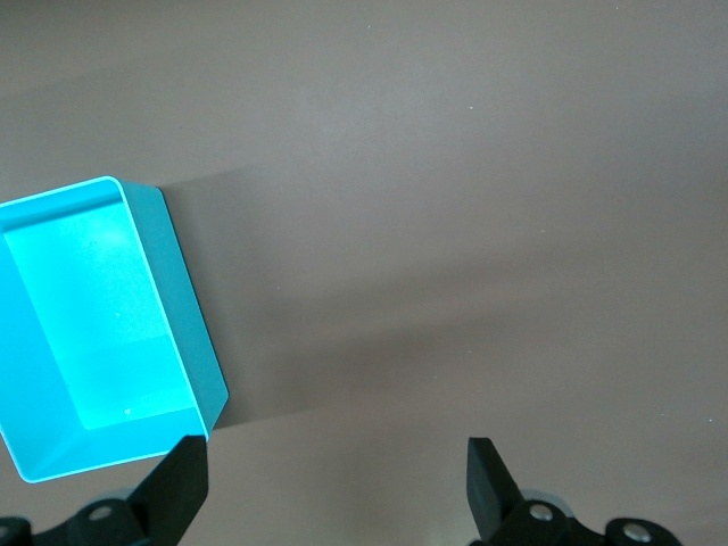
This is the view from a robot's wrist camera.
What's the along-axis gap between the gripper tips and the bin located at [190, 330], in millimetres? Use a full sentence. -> Looking down the gripper's axis, the fingertips are behind the bin located at [190, 330] by 369 mm.
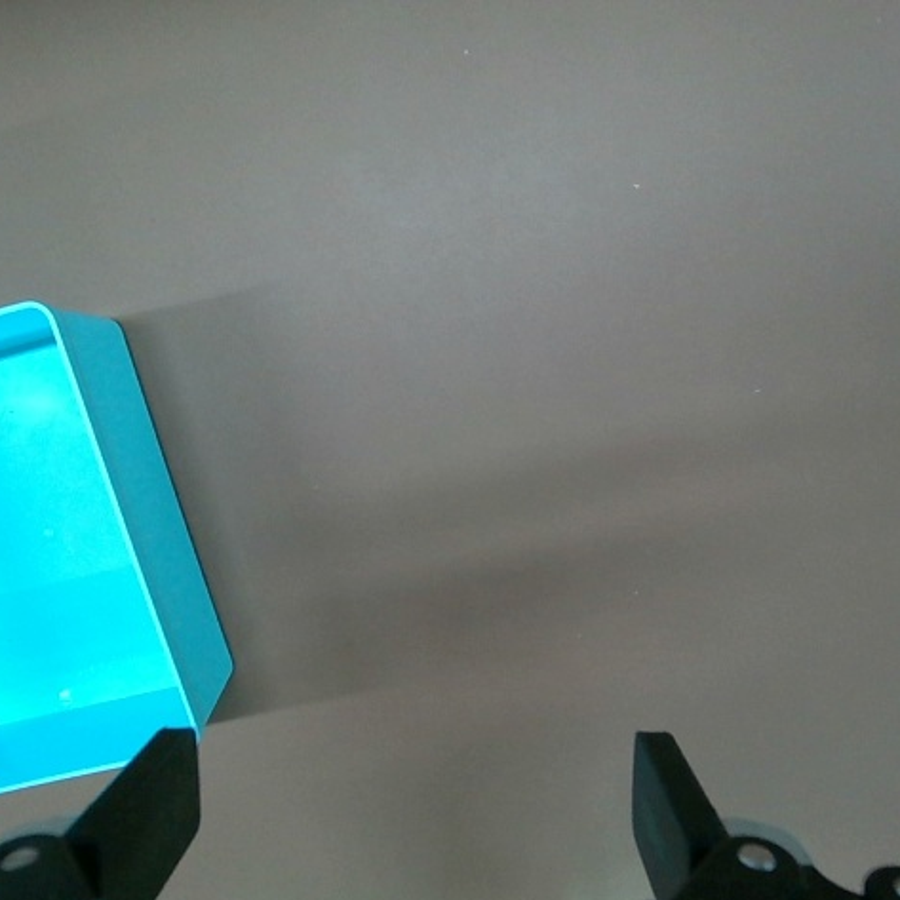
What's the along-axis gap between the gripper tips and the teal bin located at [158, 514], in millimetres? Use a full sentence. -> Looking down the gripper's axis, the fingertips are behind the teal bin located at [158, 514] by 373 mm.
